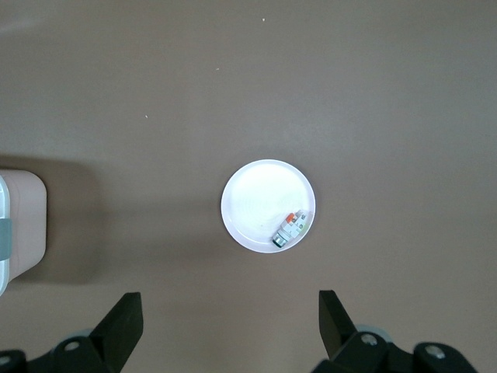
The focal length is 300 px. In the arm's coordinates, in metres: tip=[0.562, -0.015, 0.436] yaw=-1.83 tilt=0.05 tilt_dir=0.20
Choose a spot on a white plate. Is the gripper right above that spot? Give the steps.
White plate: at (252, 202)
Spot straight below the gripper: (247, 201)
Offset right in the picture: about 0.011 m
Offset up in the picture: about -0.002 m
Picture right, in the arm's axes = (cos(yaw), sin(yaw)) = (cos(-1.83), sin(-1.83)) = (-0.256, -0.967)
Picture up, in the arm's axes = (-sin(yaw), cos(yaw)) = (0.967, -0.256)
Move = offset right * picture right + offset up * picture up = 0.011 * (-0.256, -0.967) + (-0.002) * (0.967, -0.256) = (-0.005, -0.010) m
New position = tip + move = (0.562, -0.015) + (-0.005, -0.010) = (0.557, -0.025) m
Length of the move = sqrt((-0.005)^2 + (-0.010)^2) = 0.011 m
Lined up (within 0.02 m)? 0.011 < 0.02, so yes
